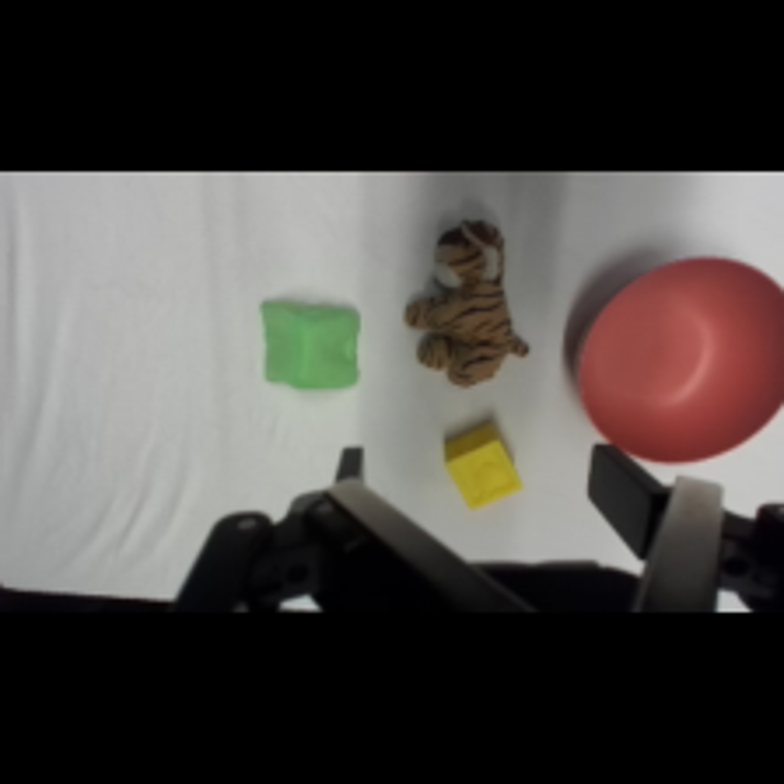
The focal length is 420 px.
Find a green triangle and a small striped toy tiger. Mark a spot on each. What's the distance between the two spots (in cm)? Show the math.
Green triangle: pixel (309, 344), depth ≈ 38.4 cm
Small striped toy tiger: pixel (467, 313), depth ≈ 35.1 cm
Gap across the image ≈ 13.9 cm
Depth gap = 38.4 − 35.1 = 3.3 cm
Straight-line distance = √(gap across the image² + depth gap²) = √(13.9² + 3.3²) = 14.3 cm
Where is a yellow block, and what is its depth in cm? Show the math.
Location: (481, 467)
Edge pixels: (464, 427), (494, 498)
Apparent size = √((494 − 464)² + (498 − 427)²) = 77 px
True size ≈ 7.6 cm
Depth = focal length × true size / apparent size = 420 × 7.6 / 77 = 41.5 cm
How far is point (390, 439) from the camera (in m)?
0.450
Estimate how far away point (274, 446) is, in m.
0.463
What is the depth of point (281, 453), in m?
0.465
